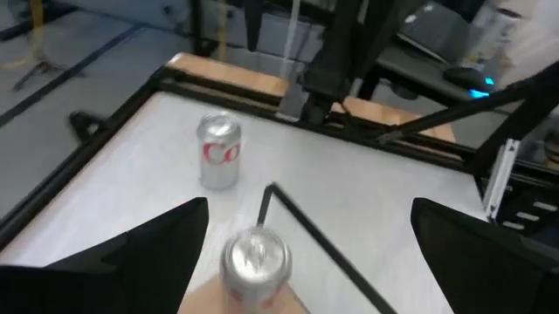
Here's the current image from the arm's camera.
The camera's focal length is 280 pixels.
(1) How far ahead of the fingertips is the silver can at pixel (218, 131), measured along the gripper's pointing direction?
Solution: 29.4 cm
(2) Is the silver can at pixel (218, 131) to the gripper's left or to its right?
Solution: left
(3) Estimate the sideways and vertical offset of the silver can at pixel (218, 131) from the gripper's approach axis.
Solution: left 10.1 cm and down 4.3 cm
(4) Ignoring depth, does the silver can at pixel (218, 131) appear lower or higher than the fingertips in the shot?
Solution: higher
